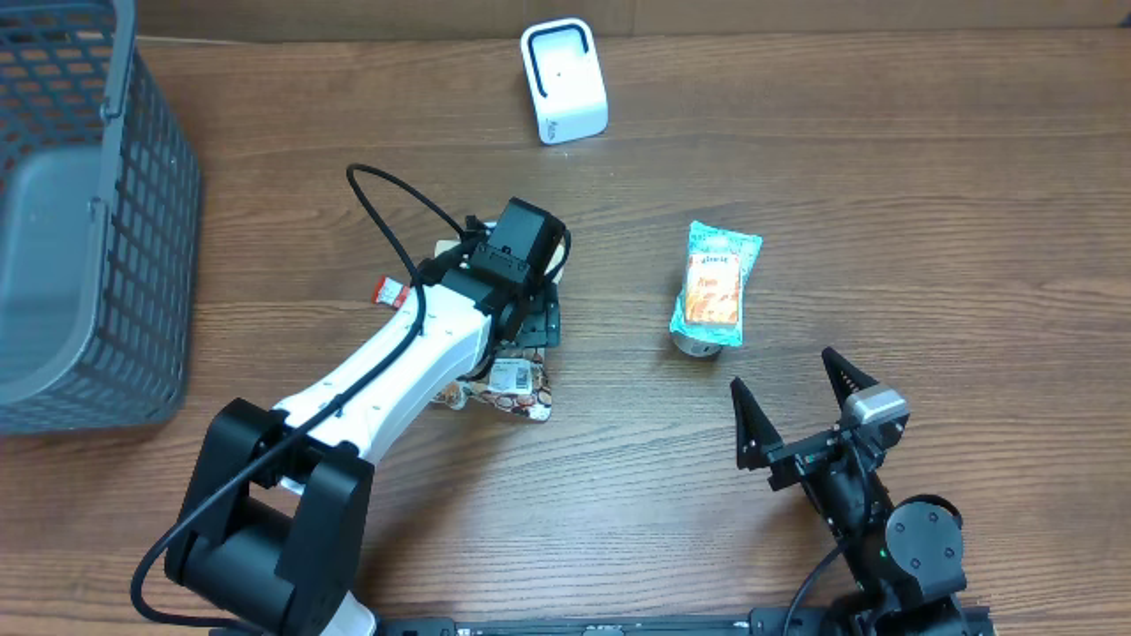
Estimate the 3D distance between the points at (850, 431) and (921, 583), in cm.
18.4
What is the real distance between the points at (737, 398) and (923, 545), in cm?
20.1
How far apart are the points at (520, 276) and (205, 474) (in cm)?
30.2
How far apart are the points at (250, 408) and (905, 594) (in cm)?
48.8
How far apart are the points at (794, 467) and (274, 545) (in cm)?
41.7
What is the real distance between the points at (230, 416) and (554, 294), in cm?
42.4
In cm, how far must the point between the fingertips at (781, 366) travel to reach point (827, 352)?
4.8
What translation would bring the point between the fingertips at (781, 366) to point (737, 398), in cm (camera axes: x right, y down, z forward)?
-4.4, 2.8, -1.4
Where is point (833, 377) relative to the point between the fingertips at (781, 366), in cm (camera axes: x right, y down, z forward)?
5.2, 1.1, 1.3
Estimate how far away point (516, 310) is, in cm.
62.6
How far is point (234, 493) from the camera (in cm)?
44.3
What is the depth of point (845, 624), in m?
0.70
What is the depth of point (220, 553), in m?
0.45
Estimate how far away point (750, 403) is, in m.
0.71
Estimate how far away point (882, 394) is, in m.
0.71
